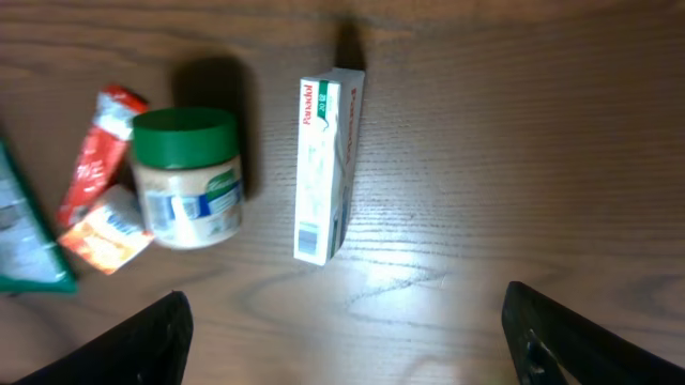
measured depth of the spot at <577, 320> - 7.2 centimetres
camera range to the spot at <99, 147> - 27.2 centimetres
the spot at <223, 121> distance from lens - 22.4 centimetres
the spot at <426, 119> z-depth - 23.5 centimetres
